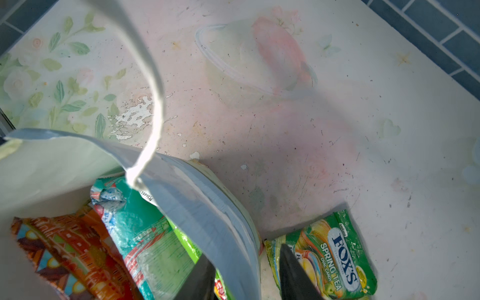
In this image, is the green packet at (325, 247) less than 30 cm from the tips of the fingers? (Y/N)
Y
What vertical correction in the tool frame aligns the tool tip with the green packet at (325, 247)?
down: 16.8 cm
